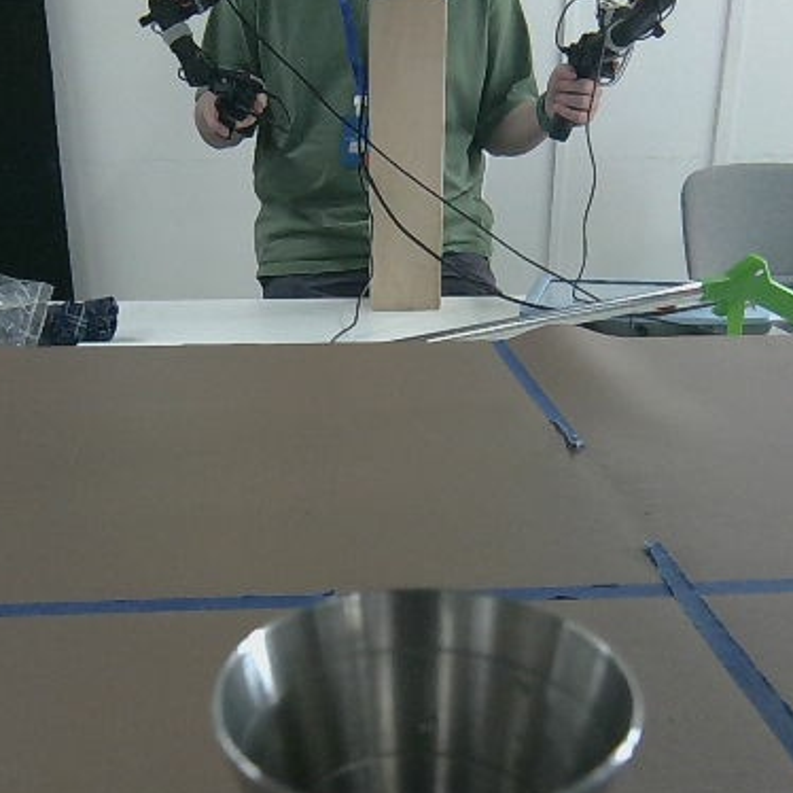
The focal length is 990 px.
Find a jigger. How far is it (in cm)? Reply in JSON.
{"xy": [427, 741], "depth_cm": 13.0}
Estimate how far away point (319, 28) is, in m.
1.500
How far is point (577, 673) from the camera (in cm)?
12.1
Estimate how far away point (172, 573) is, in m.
0.395
